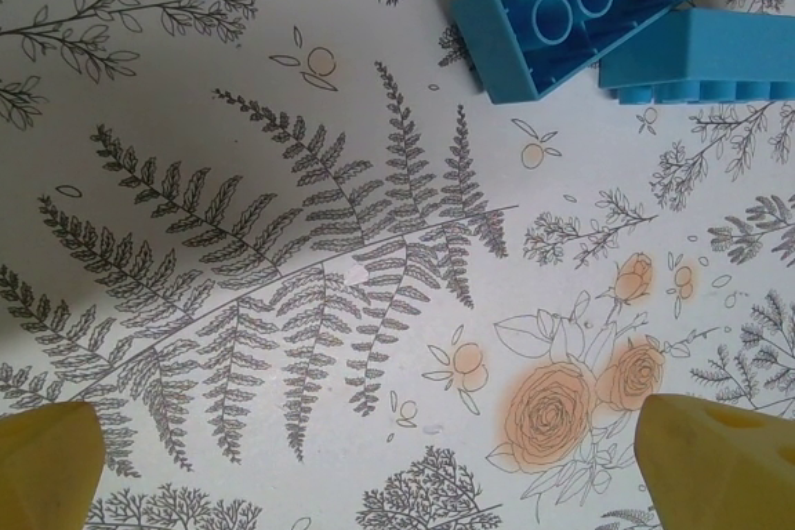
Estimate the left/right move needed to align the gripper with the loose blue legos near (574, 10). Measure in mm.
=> 56mm to the right
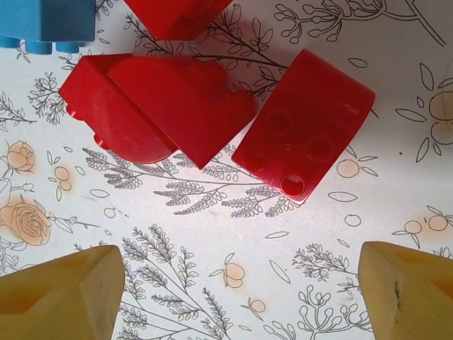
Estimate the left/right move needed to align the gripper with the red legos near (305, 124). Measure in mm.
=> 23mm to the right
